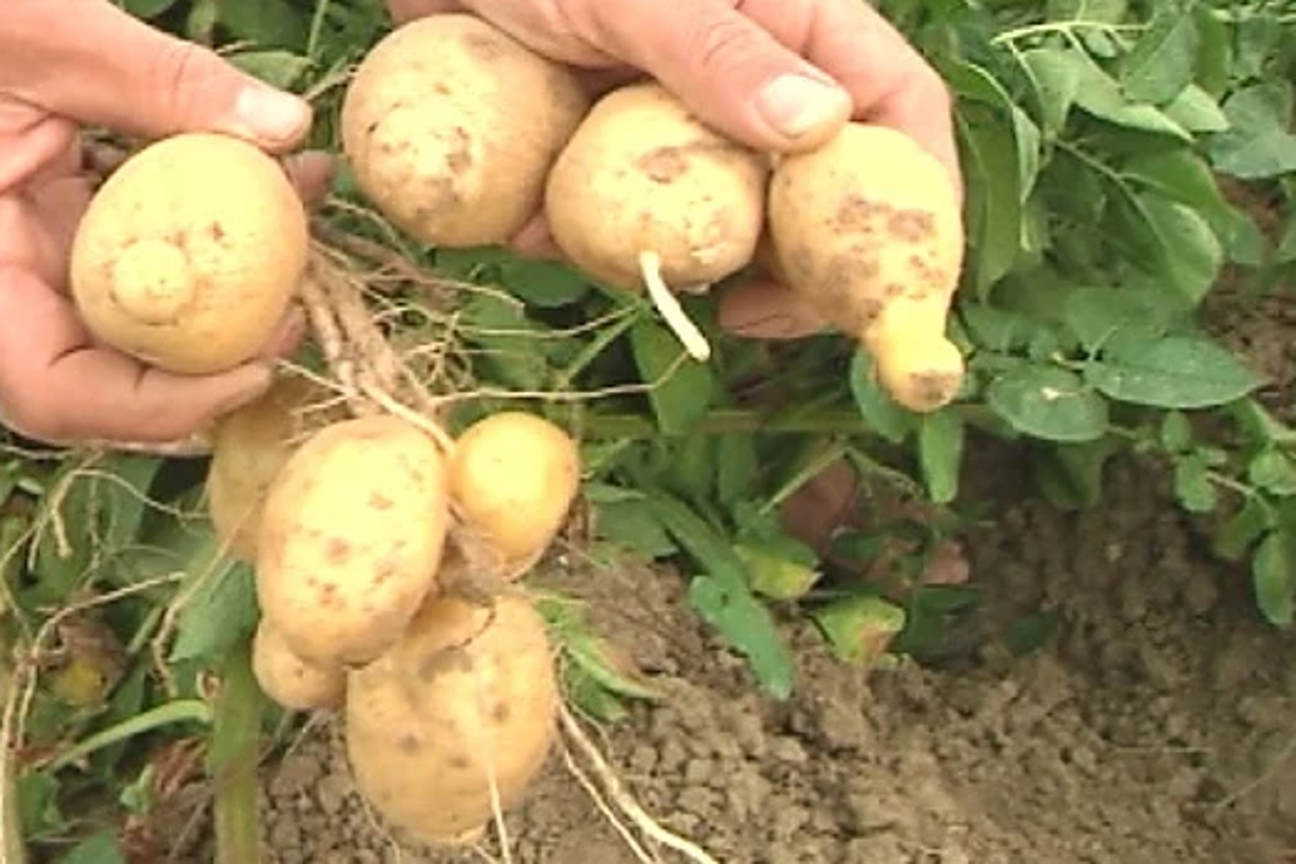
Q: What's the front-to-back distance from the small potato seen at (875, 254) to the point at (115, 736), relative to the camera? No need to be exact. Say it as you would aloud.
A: twenty-four centimetres
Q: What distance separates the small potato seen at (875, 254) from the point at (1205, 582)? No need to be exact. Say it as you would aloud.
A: forty centimetres
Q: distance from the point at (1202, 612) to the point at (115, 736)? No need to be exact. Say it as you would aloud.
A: thirty-nine centimetres
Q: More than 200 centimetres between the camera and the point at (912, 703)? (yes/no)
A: no
